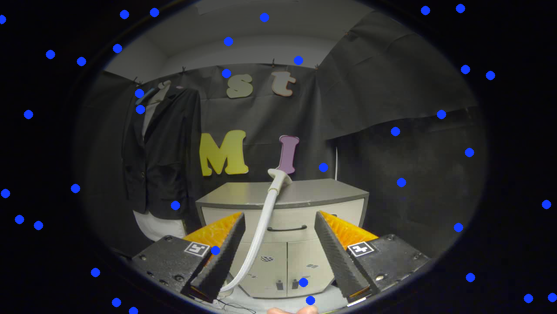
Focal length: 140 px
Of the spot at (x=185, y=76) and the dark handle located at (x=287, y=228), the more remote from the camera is the spot at (x=185, y=76).
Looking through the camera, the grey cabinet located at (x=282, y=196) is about 0.426 m away.
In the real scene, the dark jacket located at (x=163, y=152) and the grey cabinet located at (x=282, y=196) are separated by 0.467 m, point to point.
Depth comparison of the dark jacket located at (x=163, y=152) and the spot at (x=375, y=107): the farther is the spot at (x=375, y=107).
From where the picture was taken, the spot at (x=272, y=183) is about 0.424 m away.
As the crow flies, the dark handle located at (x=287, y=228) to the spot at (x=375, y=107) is 0.626 m.
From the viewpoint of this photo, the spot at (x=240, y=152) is 0.872 m away.
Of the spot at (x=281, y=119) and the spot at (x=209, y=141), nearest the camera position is the spot at (x=209, y=141).
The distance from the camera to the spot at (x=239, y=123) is 0.879 m.
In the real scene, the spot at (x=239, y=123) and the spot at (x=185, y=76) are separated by 0.786 m, point to point.
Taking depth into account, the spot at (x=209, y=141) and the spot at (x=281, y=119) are 0.510 m apart.
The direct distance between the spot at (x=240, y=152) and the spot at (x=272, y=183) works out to 0.525 m.
